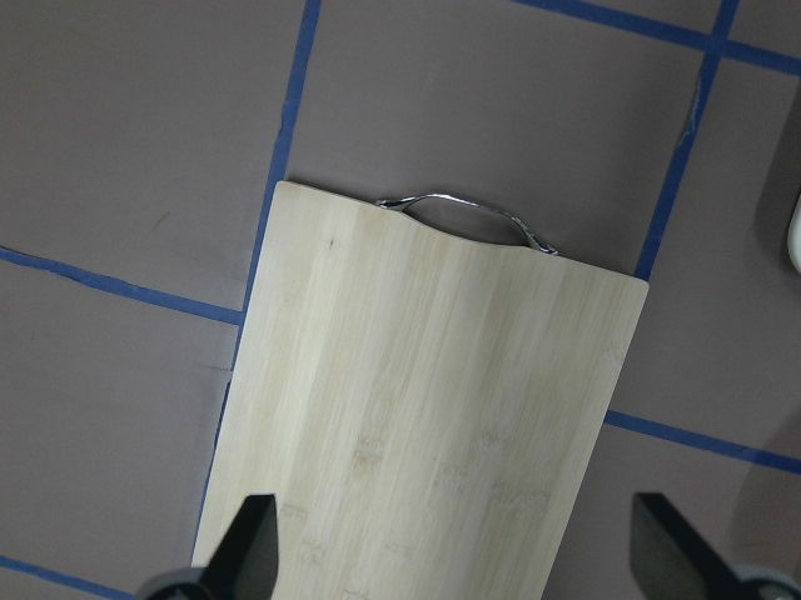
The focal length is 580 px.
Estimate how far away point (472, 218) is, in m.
0.368
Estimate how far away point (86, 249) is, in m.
0.391
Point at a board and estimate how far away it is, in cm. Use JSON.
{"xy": [427, 371], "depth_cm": 37.7}
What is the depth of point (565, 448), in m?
0.380
